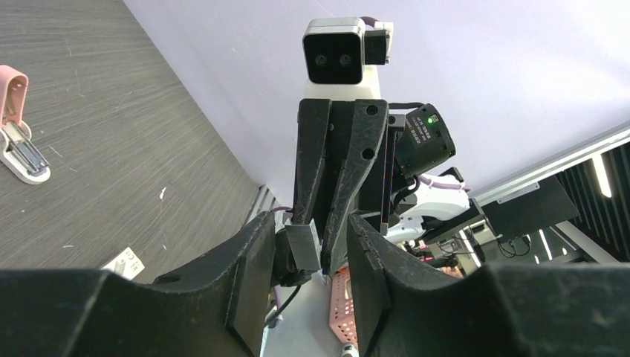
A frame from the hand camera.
**what depth is the spot at (238, 80) at**
71.3 cm

**For this image, determine the depth of the spot at (206, 216).**
55.2 cm

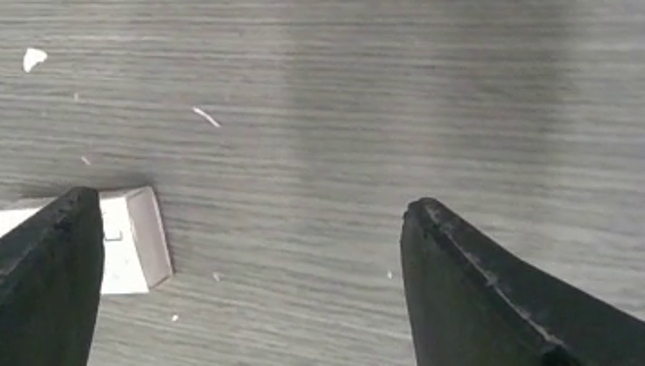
**what depth is the spot at (153, 149) at**
24.2 cm

**For this image, determine the depth of the spot at (401, 317).**
23.0 cm

